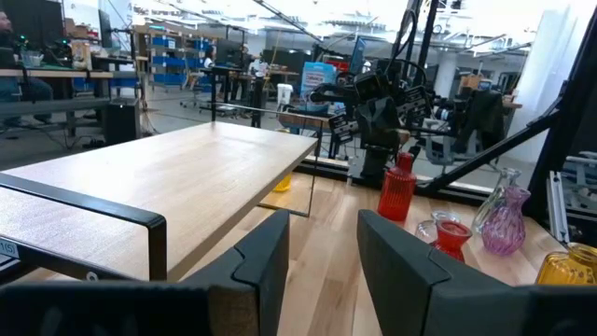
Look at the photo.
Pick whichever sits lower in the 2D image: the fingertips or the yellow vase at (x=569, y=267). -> The yellow vase at (x=569, y=267)
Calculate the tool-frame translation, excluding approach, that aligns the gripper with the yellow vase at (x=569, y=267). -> Right by 21.7 centimeters; down by 10.7 centimeters
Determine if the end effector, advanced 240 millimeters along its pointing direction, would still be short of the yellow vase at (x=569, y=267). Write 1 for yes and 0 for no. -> 0
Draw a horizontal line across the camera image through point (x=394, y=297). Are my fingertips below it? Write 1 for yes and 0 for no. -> 0
